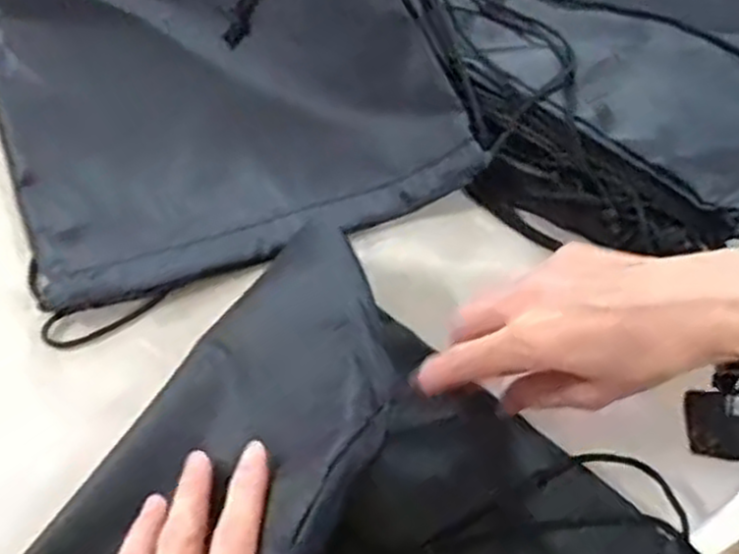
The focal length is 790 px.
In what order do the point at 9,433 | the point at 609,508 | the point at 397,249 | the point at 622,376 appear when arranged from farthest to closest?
the point at 397,249 → the point at 9,433 → the point at 609,508 → the point at 622,376

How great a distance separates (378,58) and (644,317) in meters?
0.274

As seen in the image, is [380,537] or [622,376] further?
[380,537]

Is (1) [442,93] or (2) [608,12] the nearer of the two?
(1) [442,93]

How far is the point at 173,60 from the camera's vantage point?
0.548 m

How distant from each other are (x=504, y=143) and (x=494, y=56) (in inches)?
2.73

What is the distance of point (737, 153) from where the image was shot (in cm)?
48.4

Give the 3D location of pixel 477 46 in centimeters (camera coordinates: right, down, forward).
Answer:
(7.7, -16.1, 53.4)

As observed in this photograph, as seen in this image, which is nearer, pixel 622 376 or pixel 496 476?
pixel 622 376

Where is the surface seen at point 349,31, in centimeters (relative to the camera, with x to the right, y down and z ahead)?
(-1.1, -16.7, 52.8)

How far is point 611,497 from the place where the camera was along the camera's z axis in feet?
1.304

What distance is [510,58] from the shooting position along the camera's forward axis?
52.7cm

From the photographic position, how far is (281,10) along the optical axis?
54.2cm

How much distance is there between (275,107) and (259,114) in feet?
0.037

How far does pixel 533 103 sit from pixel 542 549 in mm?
272

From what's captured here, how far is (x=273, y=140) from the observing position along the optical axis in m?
0.515

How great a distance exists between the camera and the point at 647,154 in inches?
18.77

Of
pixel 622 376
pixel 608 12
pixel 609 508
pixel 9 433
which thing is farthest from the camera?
pixel 608 12

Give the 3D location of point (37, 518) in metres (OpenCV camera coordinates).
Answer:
(-0.162, 0.119, 0.421)

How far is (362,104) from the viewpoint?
515 mm

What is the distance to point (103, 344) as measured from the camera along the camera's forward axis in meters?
0.458

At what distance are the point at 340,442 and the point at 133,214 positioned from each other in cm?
21.1

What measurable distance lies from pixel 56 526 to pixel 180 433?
0.067 meters
